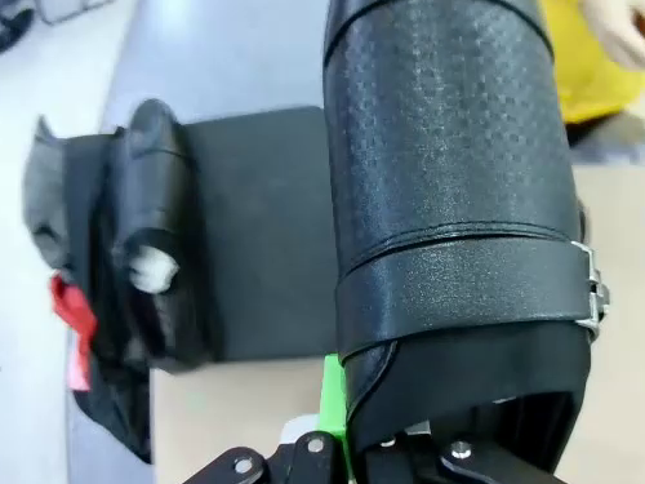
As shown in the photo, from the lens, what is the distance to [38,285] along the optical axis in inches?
64.18

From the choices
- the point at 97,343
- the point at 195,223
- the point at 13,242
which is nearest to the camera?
the point at 195,223

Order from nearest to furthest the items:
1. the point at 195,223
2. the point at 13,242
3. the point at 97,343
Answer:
the point at 195,223, the point at 97,343, the point at 13,242

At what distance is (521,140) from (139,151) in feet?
1.359

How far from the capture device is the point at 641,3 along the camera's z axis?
1.245 ft

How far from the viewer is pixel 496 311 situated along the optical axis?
89 mm

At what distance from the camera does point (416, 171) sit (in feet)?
0.328

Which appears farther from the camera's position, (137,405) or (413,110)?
(137,405)

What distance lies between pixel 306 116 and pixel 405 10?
367 mm

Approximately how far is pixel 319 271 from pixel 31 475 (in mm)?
1695

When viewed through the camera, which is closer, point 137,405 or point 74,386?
point 137,405

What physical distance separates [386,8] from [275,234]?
36.3 centimetres

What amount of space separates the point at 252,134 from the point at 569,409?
0.428 metres

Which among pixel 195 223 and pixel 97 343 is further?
pixel 97 343

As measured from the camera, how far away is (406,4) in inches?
4.30

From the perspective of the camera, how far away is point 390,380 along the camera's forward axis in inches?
3.77

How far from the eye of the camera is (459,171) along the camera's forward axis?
0.317 feet

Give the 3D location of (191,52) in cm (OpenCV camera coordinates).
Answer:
(-57.7, -82.2, 187.9)

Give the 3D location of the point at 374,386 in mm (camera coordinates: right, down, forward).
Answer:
(11, 31, 98)

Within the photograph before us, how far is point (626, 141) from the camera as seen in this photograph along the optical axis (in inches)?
55.21

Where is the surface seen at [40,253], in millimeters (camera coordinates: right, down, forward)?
(-620, 21, 904)

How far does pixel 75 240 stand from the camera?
0.852 m

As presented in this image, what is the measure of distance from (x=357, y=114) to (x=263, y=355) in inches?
15.06
